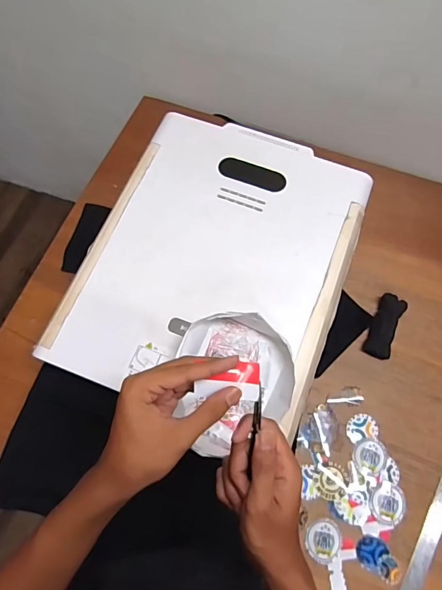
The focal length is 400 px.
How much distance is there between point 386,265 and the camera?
0.83m

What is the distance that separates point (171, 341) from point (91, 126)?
1.43 meters

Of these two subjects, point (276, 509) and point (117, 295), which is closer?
point (276, 509)

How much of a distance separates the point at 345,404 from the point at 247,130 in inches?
21.29

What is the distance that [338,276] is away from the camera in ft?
2.15

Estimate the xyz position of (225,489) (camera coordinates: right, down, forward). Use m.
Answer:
(0.004, 0.188, 0.391)

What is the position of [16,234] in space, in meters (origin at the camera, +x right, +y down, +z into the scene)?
(-0.898, -0.264, 1.779)

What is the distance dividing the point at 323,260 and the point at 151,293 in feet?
0.92

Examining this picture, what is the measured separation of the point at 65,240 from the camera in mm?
851

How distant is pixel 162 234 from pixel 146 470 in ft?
1.40

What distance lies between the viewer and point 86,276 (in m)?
0.65

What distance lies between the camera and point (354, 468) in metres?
0.70

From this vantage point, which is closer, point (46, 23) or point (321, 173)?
point (321, 173)

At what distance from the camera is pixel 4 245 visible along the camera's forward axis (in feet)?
5.80

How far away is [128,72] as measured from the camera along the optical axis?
1.61m

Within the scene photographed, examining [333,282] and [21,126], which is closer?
[333,282]

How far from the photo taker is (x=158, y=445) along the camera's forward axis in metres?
0.34

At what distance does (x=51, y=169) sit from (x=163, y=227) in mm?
1390

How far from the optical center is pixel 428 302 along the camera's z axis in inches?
31.72

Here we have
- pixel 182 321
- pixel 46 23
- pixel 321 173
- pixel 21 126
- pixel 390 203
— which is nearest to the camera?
pixel 182 321

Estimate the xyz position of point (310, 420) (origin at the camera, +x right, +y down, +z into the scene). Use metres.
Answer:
(0.164, 0.228, 0.736)

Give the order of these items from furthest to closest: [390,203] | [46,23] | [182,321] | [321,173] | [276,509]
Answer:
[46,23] → [390,203] → [321,173] → [182,321] → [276,509]

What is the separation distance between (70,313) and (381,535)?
24.47 inches
